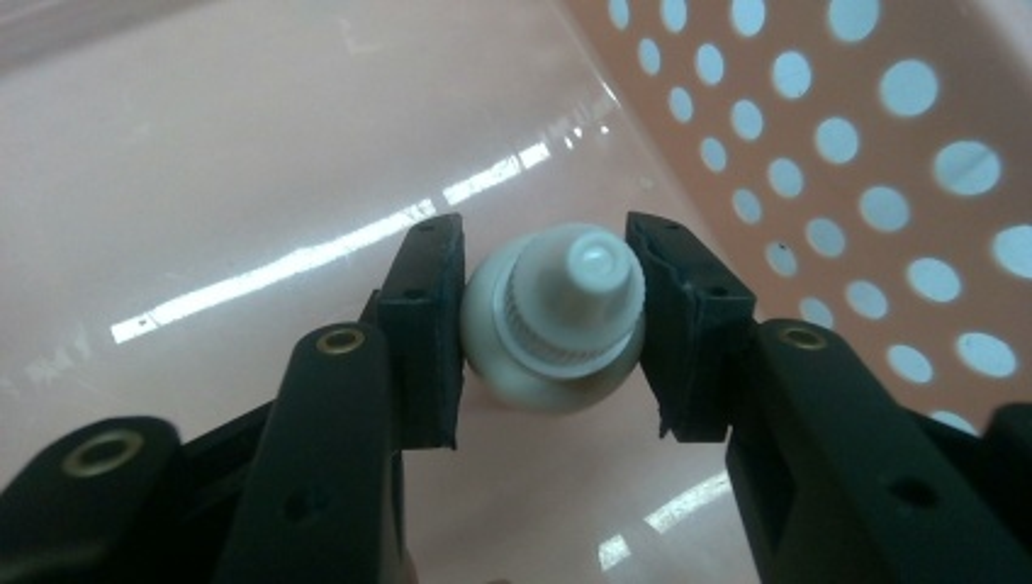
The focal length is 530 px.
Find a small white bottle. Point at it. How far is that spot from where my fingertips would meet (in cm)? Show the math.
Where the fingertips would meet: pixel (539, 269), depth ≈ 10.8 cm
Small white bottle: pixel (553, 322), depth ≈ 8.3 cm
Forward = object depth - fingertip depth = 8.3 - 10.8 = -2.5 cm
Right of the fingertips ≈ 0.1 cm
Down from the fingertips ≈ 0.9 cm
Distance = √(forward² + right² + down²) = √((-2.5)² + 0.1² + 0.9²) = 2.7 cm
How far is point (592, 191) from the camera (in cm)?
14.7
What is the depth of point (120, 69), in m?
0.143
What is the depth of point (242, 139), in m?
0.143
